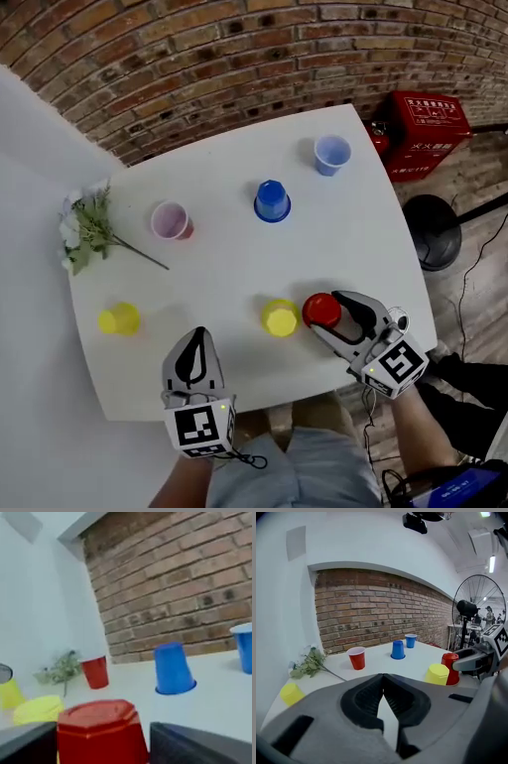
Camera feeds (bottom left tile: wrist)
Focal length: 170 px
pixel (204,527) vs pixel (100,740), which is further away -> Pixel (204,527) is further away.
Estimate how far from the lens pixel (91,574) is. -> About 86.7 cm from the camera.
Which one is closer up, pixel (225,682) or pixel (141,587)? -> Looks like pixel (225,682).
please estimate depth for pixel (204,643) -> That's 64.4 cm.
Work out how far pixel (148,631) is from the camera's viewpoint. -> That's 75.5 cm.
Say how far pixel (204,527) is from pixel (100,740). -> About 74.5 cm.
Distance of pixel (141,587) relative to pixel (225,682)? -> About 56.6 cm apart.
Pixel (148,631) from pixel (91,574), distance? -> Around 43.0 cm, point to point.
